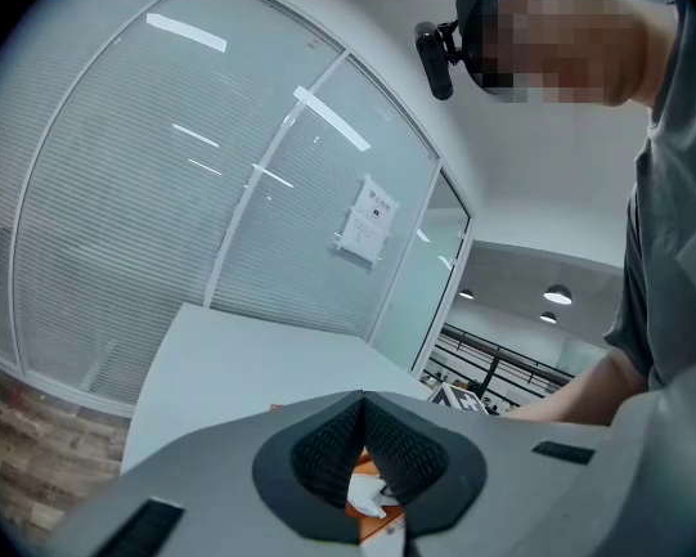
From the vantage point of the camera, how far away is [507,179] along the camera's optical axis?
1.895m

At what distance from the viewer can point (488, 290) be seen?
4544 millimetres

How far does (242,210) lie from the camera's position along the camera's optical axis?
0.794 m

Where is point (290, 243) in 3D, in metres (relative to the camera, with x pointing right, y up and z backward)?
(-0.290, 0.175, -0.958)

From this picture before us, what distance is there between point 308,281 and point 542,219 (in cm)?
245.8

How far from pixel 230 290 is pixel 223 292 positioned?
3.7 cm

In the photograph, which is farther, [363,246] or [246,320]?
[363,246]

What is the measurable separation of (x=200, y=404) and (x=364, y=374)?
1.968 ft

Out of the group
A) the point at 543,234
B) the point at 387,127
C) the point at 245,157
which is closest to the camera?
the point at 245,157

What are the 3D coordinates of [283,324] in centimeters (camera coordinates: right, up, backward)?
(-34.4, -24.3, -99.5)

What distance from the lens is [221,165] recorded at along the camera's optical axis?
702 mm

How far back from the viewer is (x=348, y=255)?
1155 mm

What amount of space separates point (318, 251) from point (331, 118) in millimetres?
738

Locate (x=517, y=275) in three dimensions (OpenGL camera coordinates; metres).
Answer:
(4.386, 0.131, -3.976)

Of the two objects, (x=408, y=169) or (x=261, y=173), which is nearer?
(x=261, y=173)

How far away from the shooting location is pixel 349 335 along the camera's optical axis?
1.293 m

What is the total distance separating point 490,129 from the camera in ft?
5.549

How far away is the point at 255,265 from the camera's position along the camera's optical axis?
88.4 cm

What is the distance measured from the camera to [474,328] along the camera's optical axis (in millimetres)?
4784

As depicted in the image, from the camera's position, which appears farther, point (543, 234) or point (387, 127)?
point (543, 234)

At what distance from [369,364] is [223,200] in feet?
3.269

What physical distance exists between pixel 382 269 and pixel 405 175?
2.300 feet

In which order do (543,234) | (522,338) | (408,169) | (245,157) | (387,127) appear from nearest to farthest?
(245,157) → (387,127) → (408,169) → (543,234) → (522,338)
